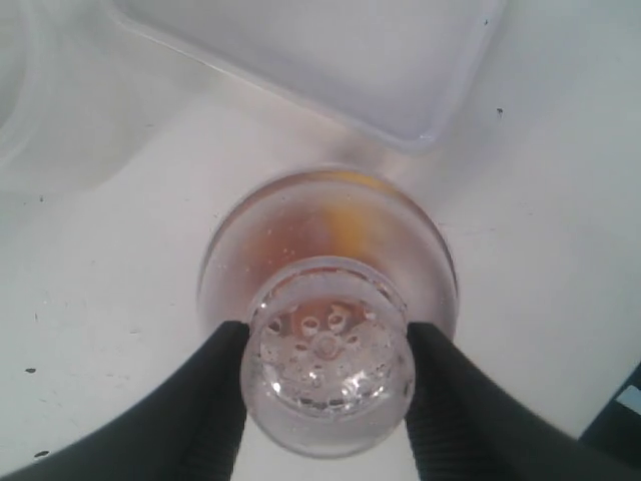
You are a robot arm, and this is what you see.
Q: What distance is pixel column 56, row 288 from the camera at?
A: 31.0 cm
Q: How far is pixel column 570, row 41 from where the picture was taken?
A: 33.1 cm
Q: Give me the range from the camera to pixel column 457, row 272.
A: 32.4 cm
